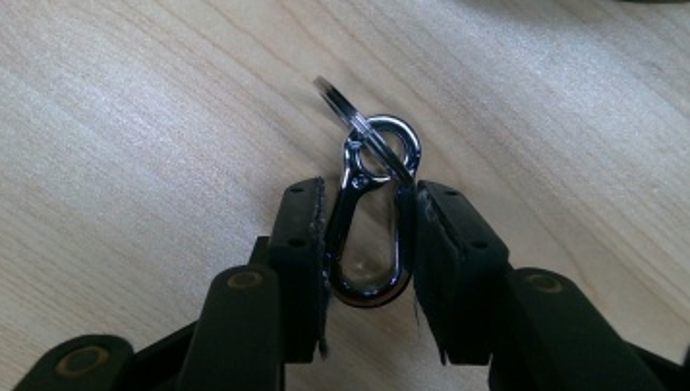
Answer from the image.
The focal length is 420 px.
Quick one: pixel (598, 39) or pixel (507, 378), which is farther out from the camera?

pixel (598, 39)

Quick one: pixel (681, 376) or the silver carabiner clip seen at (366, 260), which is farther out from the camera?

silver carabiner clip seen at (366, 260)

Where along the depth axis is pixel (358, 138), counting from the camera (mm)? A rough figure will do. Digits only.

92

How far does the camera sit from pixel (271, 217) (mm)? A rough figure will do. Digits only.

109

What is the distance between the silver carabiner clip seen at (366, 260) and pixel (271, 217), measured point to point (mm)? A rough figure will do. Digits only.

28

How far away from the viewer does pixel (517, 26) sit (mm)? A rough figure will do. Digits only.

101

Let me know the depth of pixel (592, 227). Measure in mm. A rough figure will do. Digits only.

111

